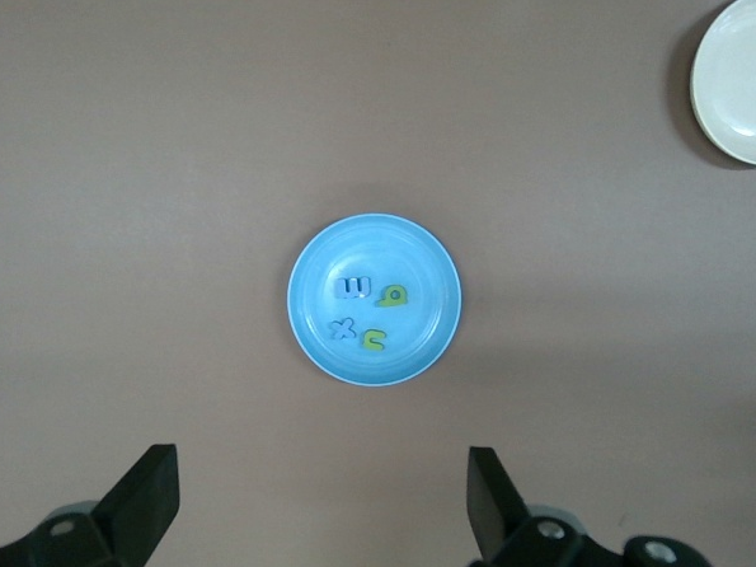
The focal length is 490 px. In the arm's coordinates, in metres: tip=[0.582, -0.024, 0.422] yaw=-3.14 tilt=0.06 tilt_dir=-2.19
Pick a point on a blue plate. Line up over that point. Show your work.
Blue plate: pixel (372, 293)
Going straight down, the gripper lands at: (333, 327)
Error right in the picture ≈ 0.047 m
Error up in the picture ≈ 0.040 m
Picture right, in the arm's axes = (cos(yaw), sin(yaw)) = (cos(-3.14), sin(-3.14)) = (-1.000, -0.002)
Picture up, in the arm's axes = (-sin(yaw), cos(yaw)) = (0.002, -1.000)
Move = error right · picture right + error up · picture up = 0.047 · (-1.000, -0.002) + 0.040 · (0.002, -1.000) = (-0.047, -0.040) m
Target = tip + move = (0.582, -0.024) + (-0.047, -0.040) = (0.535, -0.064) m
Length of the move = √((-0.047)² + (-0.040)²) = 0.062 m
Already lined up (within 0.02 m)? 0.062 ≥ 0.02, so no
